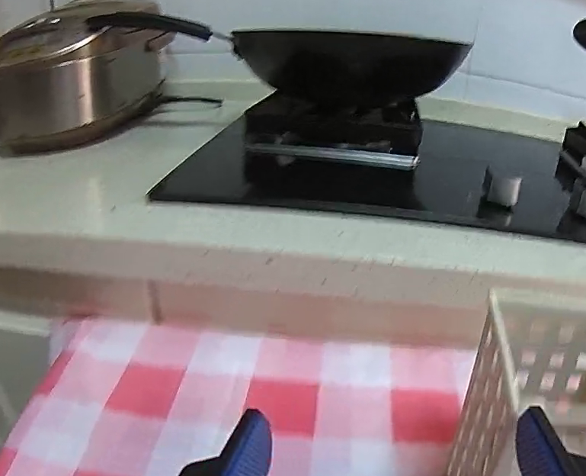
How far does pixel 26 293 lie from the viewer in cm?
45.6

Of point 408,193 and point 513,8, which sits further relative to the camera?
point 513,8

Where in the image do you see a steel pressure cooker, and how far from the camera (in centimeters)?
(77, 78), 58.3 centimeters

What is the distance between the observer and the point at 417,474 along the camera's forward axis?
0.279 metres

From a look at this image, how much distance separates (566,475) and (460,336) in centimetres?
32.7

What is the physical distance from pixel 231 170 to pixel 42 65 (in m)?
0.334

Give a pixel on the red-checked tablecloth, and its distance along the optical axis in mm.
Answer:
(283, 410), 337 mm

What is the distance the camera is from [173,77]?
3.027 ft

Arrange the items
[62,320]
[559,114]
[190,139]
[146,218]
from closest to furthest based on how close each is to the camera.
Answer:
[146,218], [62,320], [190,139], [559,114]

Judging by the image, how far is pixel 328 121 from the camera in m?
0.545

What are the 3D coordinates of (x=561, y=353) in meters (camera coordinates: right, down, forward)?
(0.143, 0.060, 0.216)

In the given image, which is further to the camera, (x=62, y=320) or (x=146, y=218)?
(x=62, y=320)

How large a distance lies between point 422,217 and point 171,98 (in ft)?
2.023

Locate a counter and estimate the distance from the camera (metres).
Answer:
[16,211], 0.443 metres

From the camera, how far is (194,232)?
15.23 inches

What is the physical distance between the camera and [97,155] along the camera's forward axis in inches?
23.62

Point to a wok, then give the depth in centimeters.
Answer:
[351, 62], 48.2 centimeters

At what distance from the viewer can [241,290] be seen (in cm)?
39.6

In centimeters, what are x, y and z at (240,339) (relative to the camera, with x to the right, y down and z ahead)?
(-4.8, 8.8, 41.3)

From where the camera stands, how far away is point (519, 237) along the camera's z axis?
39.5cm

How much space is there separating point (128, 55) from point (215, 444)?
22.77 inches
